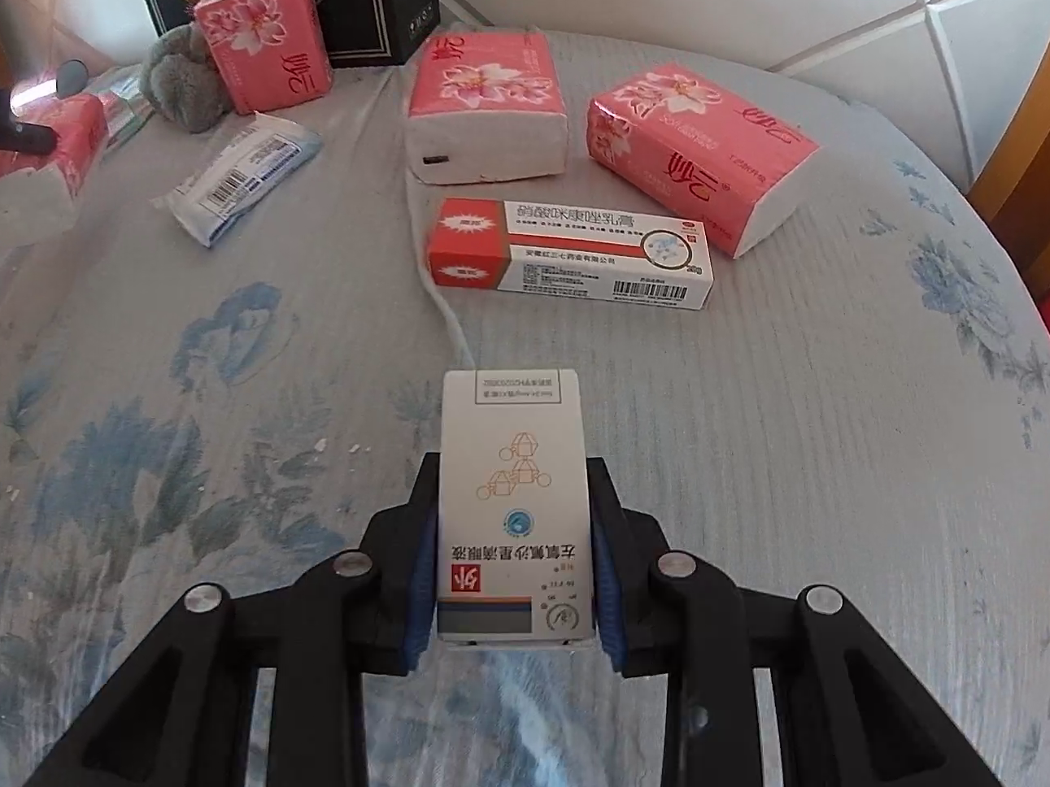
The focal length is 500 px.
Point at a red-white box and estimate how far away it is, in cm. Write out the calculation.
Position in the image: (568, 257)
Edge pixels: (428, 238), (712, 266)
Size in pixels = √((712 - 428)² + (266 - 238)²) = 285 px
Physical size ≈ 13.8 cm
Distance from the camera = focal length × physical size / size in pixels = 500 × 13.8 / 285 = 24.2 cm
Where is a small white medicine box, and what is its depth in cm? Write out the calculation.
Position in the image: (511, 436)
Edge pixels: (438, 510), (589, 506)
Size in pixels = √((589 - 438)² + (510 - 506)²) = 151 px
Physical size ≈ 3.0 cm
Distance from the camera = focal length × physical size / size in pixels = 500 × 3.0 / 151 = 9.9 cm
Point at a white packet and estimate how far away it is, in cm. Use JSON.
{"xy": [242, 184], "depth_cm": 28.0}
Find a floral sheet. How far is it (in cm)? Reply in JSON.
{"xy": [185, 444], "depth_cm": 19.8}
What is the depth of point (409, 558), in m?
0.079
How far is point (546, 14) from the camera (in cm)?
42.3
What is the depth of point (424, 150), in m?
0.269
